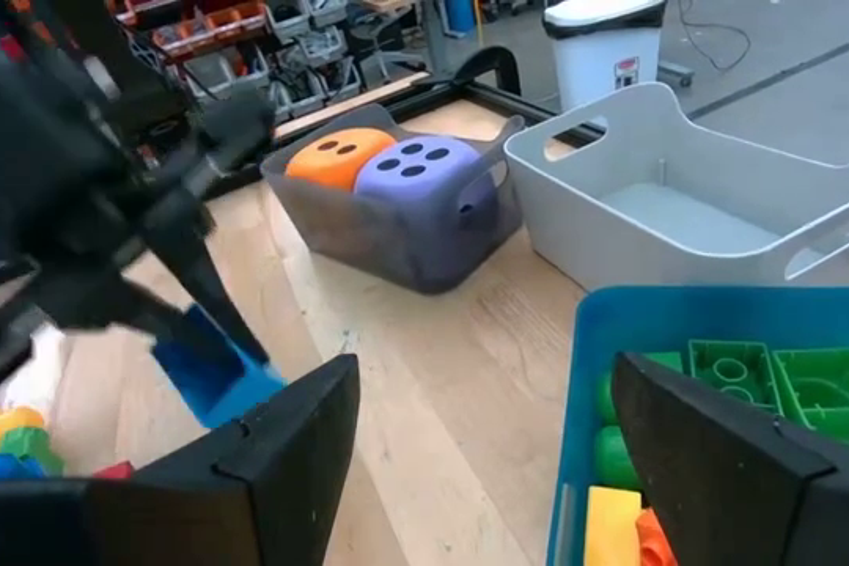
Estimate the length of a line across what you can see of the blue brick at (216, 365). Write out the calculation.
True size ≈ 3.6 cm
Opposite edges: (183, 399), (238, 344)
Apparent size = √((238 - 183)² + (399 - 344)²) = 78 px
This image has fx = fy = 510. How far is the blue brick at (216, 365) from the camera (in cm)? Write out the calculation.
Depth = focal length · true size / apparent size = 510 · 3.6 / 78 = 23.5 cm
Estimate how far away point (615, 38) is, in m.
1.86
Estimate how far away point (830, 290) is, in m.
0.21
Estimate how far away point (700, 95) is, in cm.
247.0
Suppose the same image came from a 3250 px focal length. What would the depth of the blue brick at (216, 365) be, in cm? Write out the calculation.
Depth = focal length · true size / apparent size = 3250 · 3.6 / 78 = 150.0 cm
